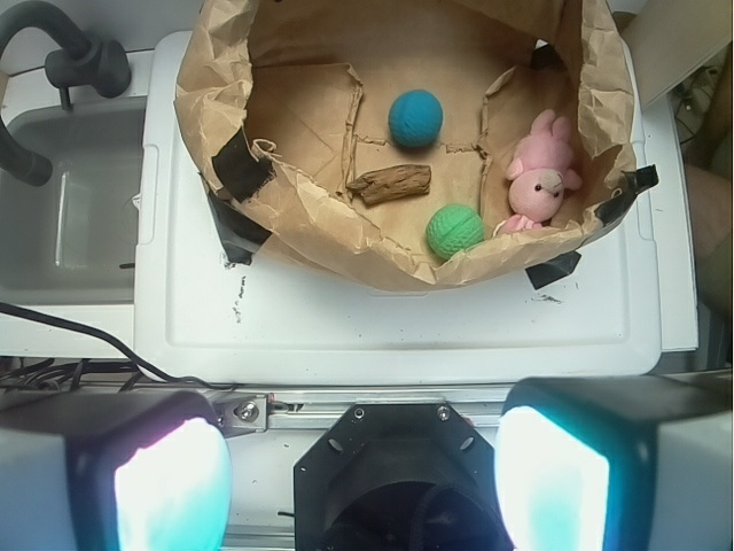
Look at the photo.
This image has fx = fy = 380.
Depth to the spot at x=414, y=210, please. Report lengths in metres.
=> About 0.295 metres.
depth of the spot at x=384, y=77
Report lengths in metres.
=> About 0.305 metres.
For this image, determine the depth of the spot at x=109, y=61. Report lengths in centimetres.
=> About 30.6 centimetres.
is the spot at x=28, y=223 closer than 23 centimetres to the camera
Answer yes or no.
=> No.
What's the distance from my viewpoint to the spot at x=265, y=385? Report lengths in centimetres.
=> About 28.9 centimetres.
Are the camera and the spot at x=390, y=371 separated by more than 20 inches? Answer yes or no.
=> No.
